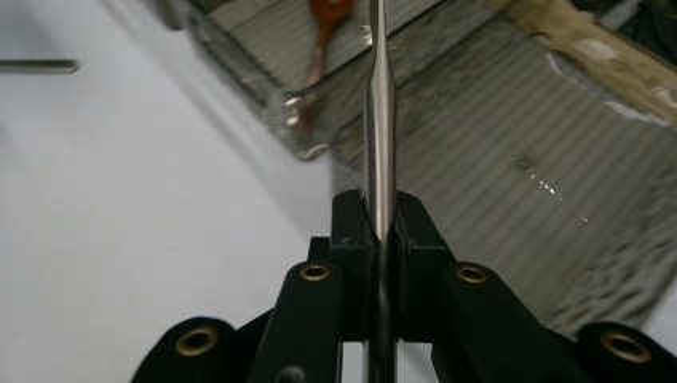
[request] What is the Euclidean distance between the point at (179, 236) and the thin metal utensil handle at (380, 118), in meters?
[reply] roughly 0.184 m
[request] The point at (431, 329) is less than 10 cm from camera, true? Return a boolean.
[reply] true
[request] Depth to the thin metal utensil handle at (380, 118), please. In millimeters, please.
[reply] roughly 100 mm
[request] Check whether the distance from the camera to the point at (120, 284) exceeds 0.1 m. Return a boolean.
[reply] true
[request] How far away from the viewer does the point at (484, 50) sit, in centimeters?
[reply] roughly 29.4 cm
